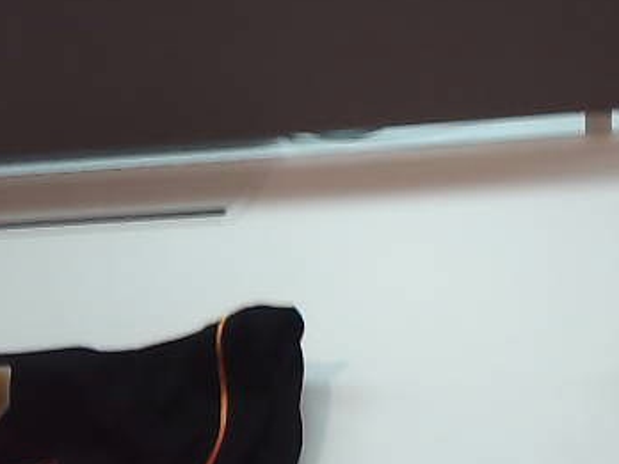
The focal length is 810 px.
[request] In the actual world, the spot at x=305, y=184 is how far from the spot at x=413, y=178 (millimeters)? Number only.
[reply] 95
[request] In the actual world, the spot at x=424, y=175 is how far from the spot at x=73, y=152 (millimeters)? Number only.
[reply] 348
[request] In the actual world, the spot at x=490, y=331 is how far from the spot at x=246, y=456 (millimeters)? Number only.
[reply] 161
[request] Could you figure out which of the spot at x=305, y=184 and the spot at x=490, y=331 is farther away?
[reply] spot at x=305, y=184
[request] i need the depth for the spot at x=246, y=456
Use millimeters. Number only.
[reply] 362
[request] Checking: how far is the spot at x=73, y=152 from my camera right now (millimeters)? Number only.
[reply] 814
